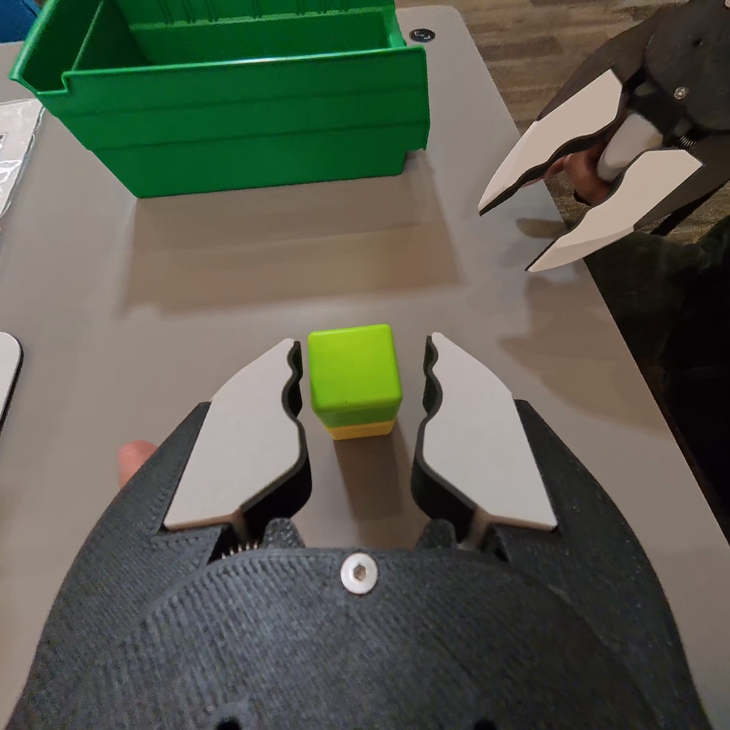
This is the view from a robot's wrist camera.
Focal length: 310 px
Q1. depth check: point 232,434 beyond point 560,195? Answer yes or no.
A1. no

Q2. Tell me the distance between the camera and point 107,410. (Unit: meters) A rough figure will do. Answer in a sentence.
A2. It's about 0.22m away.

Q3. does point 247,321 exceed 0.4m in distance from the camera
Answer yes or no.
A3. no

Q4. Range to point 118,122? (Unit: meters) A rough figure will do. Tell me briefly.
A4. Maybe 0.23m.

